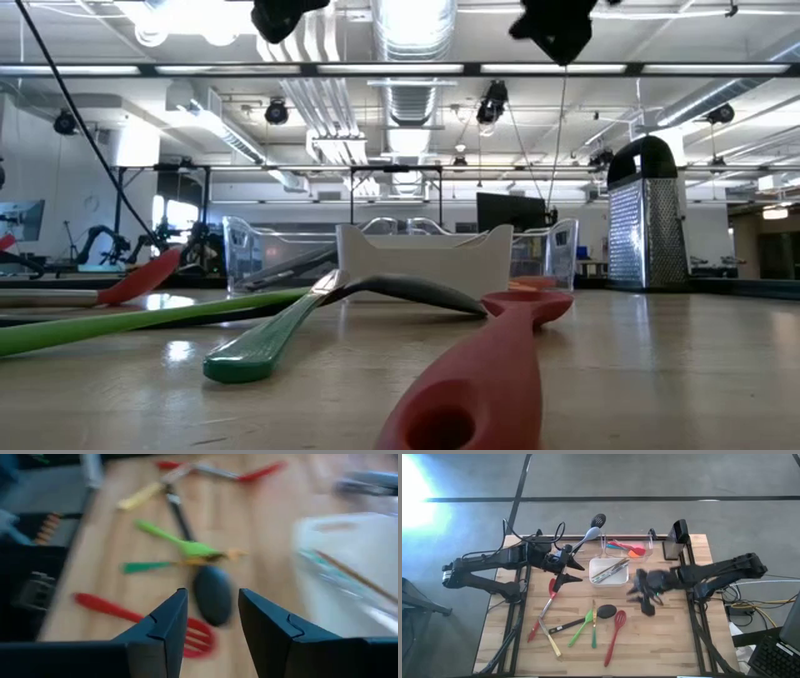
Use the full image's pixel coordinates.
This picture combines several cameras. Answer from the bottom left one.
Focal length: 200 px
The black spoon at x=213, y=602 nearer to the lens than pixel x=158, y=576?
Yes
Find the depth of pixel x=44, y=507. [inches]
Approximately 20.5 inches
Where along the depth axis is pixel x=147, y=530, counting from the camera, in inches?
Approximately 16.9 inches
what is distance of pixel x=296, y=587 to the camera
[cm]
Approximately 33.1 centimetres
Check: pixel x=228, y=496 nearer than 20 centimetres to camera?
No
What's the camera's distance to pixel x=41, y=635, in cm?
Approximately 34.7 centimetres
